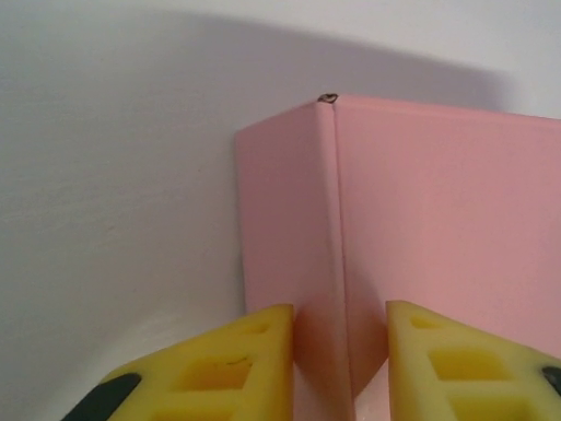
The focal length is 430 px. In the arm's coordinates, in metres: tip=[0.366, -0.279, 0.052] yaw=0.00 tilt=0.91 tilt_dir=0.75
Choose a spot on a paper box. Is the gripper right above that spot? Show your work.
Paper box: at (470, 223)
Spot straight below the gripper: (333, 327)
Offset right in the image ≈ 0.038 m
Offset up in the image ≈ 0.022 m
Image right, in the arm's axes = (cos(yaw), sin(yaw)) = (cos(0.00), sin(0.00)) = (1.000, 0.000)
Image up, in the arm's axes = (-sin(yaw), cos(yaw)) = (0.000, 1.000)
Move = offset right × image right + offset up × image up = 0.038 × (1.000, 0.000) + 0.022 × (0.000, 1.000) = (0.038, 0.022) m
Target = tip + move = (0.366, -0.279) + (0.038, 0.022) = (0.404, -0.257) m
Distance to move = √(0.038² + 0.022²) = 0.044 m
Lined up (within 0.02 m)? 0.044 ≥ 0.02, so no
